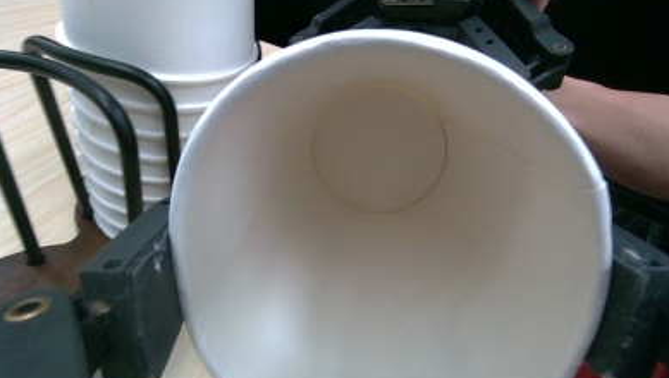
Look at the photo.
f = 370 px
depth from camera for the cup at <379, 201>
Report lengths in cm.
about 13.8 cm
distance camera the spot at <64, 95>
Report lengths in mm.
about 324 mm
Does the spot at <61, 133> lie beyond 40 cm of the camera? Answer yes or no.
no
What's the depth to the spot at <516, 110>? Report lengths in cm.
about 6.6 cm
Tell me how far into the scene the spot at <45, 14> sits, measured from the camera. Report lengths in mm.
about 420 mm
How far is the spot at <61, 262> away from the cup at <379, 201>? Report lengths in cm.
about 17.8 cm
